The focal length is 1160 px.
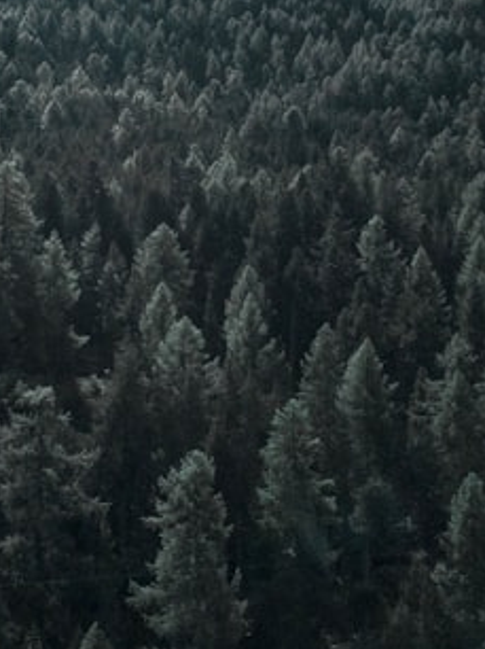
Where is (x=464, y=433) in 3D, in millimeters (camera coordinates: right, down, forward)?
(13112, 6428, 70440)

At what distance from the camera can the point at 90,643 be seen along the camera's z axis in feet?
173

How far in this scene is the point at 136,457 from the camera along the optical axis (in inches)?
2713

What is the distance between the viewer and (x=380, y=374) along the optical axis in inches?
2912

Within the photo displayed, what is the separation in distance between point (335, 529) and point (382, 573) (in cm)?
347

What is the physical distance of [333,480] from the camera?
67.2 metres

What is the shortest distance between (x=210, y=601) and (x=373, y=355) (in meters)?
22.7

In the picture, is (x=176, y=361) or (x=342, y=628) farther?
(x=176, y=361)

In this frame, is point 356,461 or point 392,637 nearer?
point 392,637

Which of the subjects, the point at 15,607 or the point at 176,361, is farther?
the point at 176,361

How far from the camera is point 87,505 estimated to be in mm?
63615

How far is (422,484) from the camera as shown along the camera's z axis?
7113 cm

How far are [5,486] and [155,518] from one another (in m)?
8.16

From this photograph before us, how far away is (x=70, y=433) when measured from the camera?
2738 inches

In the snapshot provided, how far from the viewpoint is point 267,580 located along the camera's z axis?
64.3 metres

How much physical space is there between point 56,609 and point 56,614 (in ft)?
0.70

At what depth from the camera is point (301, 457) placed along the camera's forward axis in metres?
65.2

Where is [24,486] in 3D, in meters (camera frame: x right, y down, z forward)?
(-11.54, 8.56, 61.60)

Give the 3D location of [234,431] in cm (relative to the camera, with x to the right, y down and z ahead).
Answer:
(-55, 634, 6977)

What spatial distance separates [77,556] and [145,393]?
12.6m

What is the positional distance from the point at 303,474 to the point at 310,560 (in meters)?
4.68
